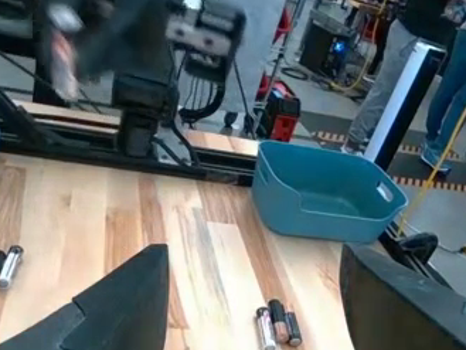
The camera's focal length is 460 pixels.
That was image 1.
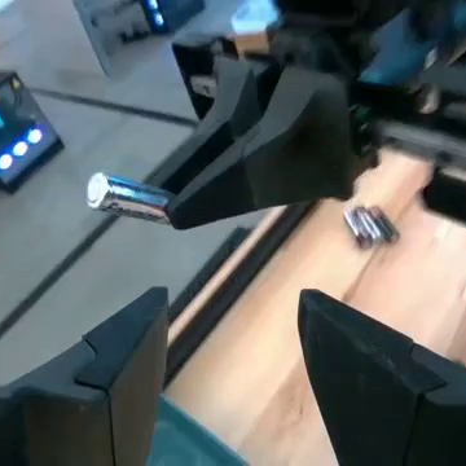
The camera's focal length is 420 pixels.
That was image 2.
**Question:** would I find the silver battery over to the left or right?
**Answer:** left

